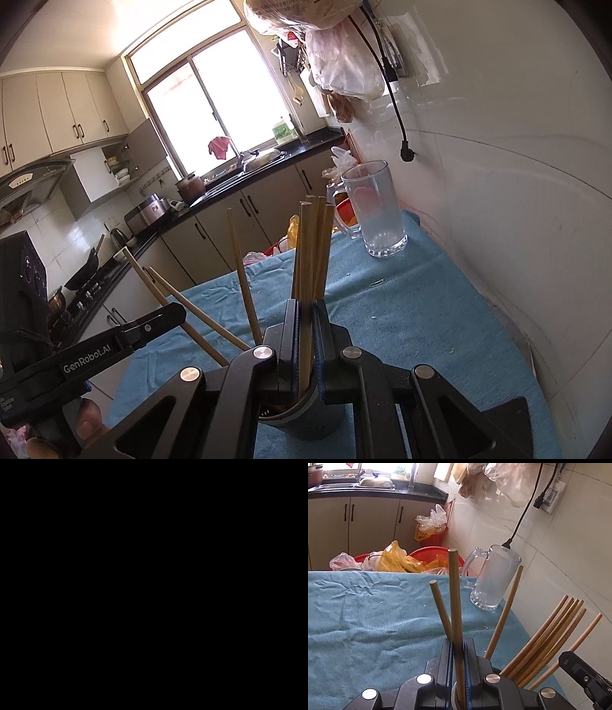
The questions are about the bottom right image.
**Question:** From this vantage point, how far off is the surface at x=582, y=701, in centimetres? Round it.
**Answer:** 33 cm, roughly.

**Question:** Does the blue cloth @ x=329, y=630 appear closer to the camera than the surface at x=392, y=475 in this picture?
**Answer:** yes

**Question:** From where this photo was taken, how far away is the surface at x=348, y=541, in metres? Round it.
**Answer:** It's 1.14 m away.

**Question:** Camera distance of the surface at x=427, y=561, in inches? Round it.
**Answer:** It's roughly 35 in from the lens.

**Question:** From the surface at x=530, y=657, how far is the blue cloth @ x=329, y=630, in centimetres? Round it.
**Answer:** It comes to 33 cm.

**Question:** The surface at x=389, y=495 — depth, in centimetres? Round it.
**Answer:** Somewhere near 107 cm.

